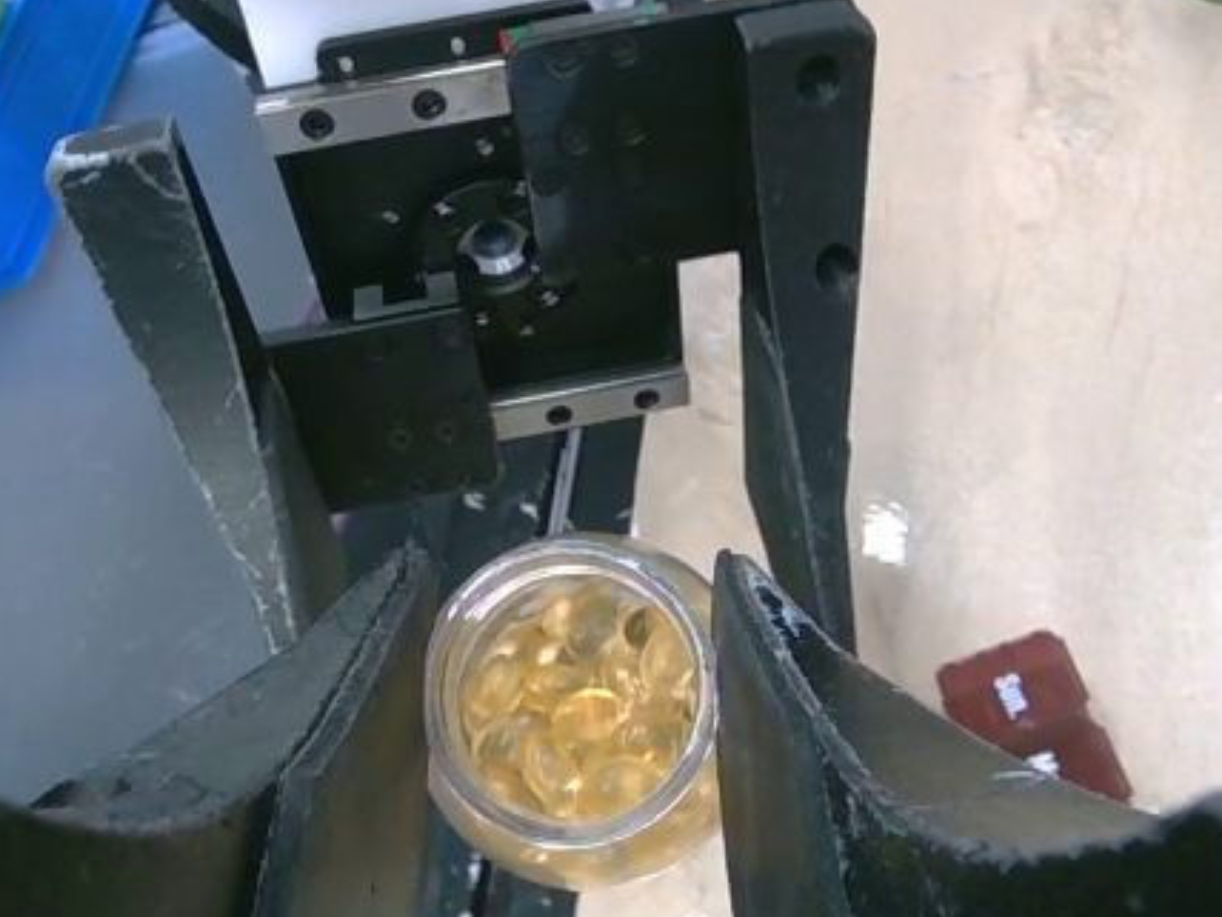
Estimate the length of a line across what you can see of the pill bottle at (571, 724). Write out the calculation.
Physical size ≈ 5.0 cm
Opposite edges: (567, 538), (575, 886)
Apparent size = √((575 − 567)² + (886 − 538)²) = 348 px
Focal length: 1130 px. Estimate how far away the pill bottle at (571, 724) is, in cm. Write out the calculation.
Depth = focal length × physical size ÷ apparent size = 1130 × 5.0 ÷ 348 = 16.2 cm
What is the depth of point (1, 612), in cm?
59.6
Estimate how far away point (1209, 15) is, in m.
0.446
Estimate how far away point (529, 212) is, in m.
0.209
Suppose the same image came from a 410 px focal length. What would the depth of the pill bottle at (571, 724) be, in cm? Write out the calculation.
Depth = focal length × physical size ÷ apparent size = 410 × 5.0 ÷ 348 = 5.9 cm
